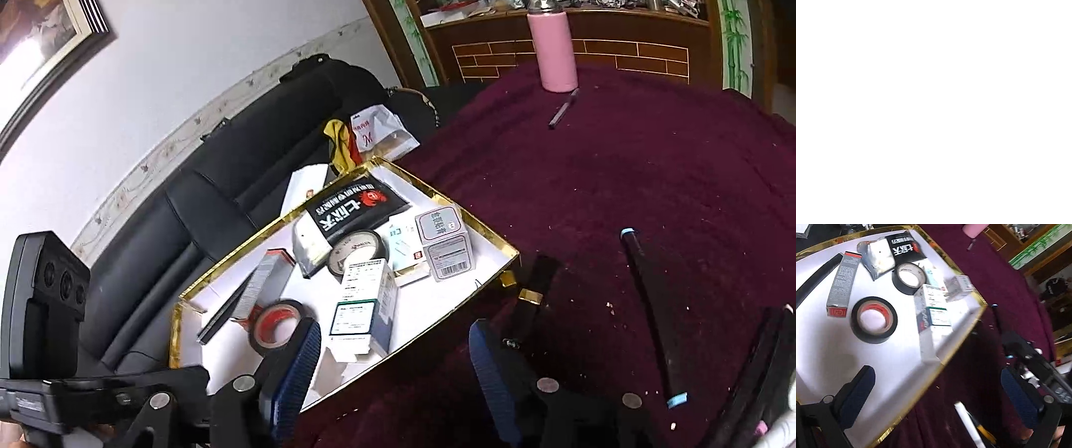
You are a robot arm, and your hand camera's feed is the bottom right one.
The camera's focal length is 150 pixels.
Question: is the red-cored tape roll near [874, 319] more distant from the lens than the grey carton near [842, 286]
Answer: yes

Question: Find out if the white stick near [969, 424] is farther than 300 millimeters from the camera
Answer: no

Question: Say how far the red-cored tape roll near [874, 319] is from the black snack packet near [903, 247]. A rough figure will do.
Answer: 129 millimeters

